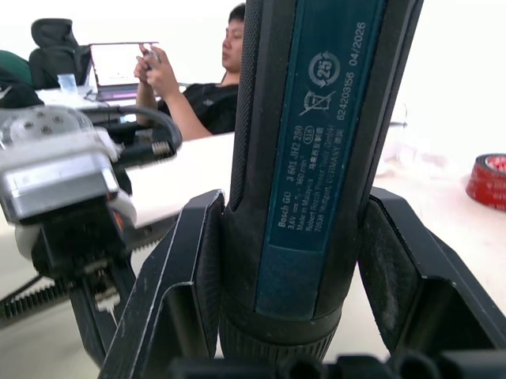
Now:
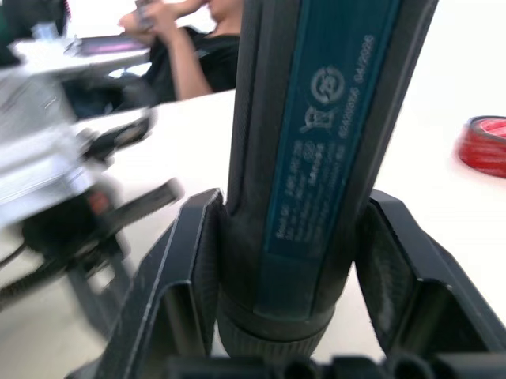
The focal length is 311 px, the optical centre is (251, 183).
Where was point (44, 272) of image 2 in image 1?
[56, 288]
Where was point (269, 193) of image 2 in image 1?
moved
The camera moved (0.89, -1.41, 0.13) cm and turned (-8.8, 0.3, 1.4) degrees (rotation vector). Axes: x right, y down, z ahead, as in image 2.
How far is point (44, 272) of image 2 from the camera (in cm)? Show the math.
In image 1: (56, 288)
Lens distortion: small
With the camera's turn undone = (56, 288) rotated by (8.8, -0.3, -1.4) degrees = (63, 242)
Disparity in y = 242 − 272 = -30 px
Pixels from centre = 242 − 183 = 59 px
Depth = (focal length × move down − pixels from centre × move ahead) ÷ disparity = (311 × (-1.41) − 59 × 0.13) ÷ (-30) = (-438.51 − 7.67) ÷ (-30) = -446.18 ÷ (-30) = 14.9 cm
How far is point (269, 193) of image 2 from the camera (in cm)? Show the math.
In image 1: it moved, so can't triangulate
Depth by eye ≈ 6.6 cm
